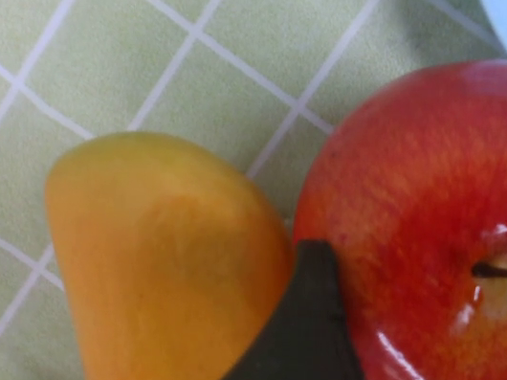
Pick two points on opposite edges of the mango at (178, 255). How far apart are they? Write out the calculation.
Actual size ≈ 6.1 cm
Edges: (64, 283), (284, 230)
Size in the image = √((284 − 64)² + (283 − 230)²) = 226 px
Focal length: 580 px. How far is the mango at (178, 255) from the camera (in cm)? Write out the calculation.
Depth = focal length × actual size ÷ size in the image = 580 × 6.1 ÷ 226 = 15.7 cm
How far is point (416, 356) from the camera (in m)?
0.098
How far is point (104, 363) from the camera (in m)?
0.148
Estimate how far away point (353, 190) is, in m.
0.104
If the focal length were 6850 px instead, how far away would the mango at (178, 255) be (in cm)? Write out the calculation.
Depth = focal length × actual size ÷ size in the image = 6850 × 6.1 ÷ 226 = 184.9 cm
